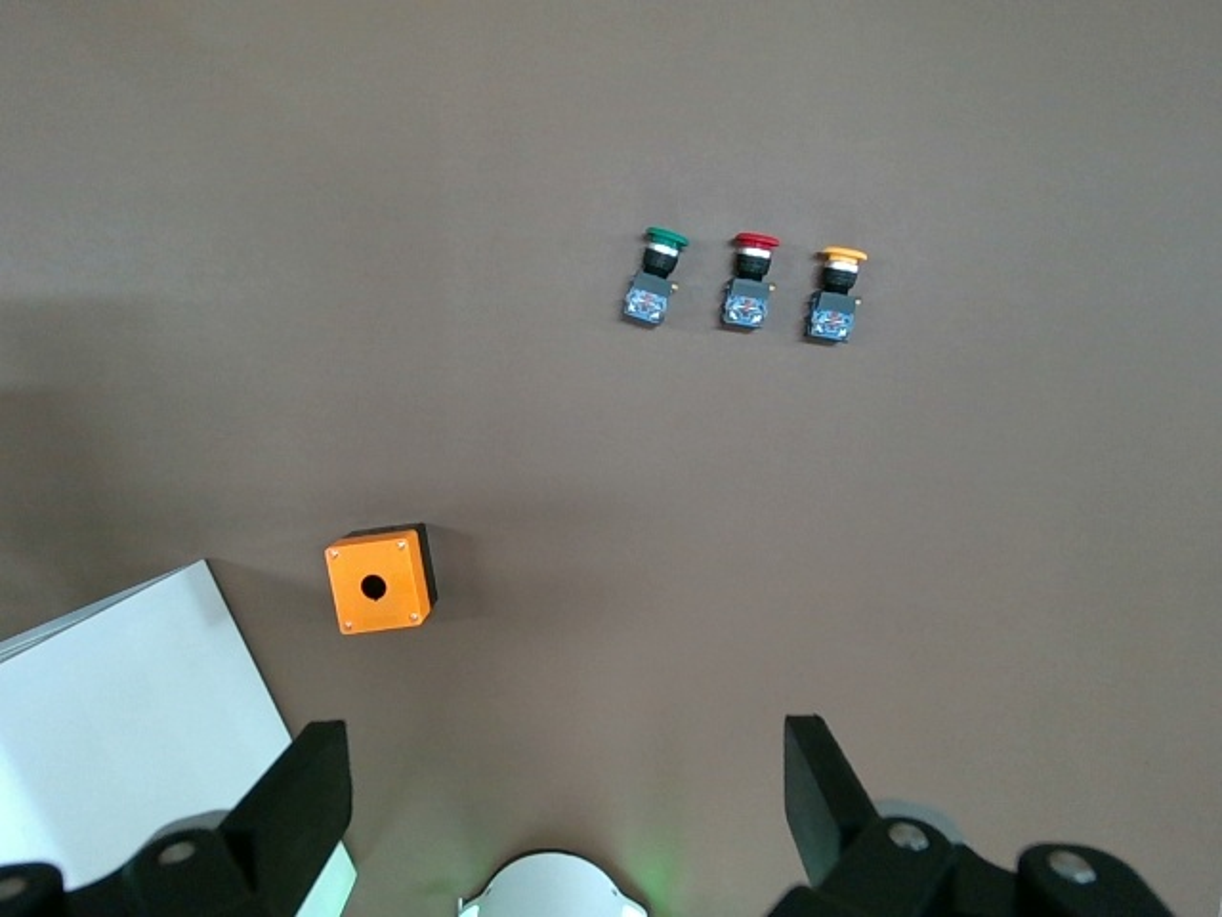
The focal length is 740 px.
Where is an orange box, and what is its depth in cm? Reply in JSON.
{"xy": [379, 568], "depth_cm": 62.9}
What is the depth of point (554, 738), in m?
0.720
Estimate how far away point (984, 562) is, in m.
0.695
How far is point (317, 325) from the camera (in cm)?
66.2
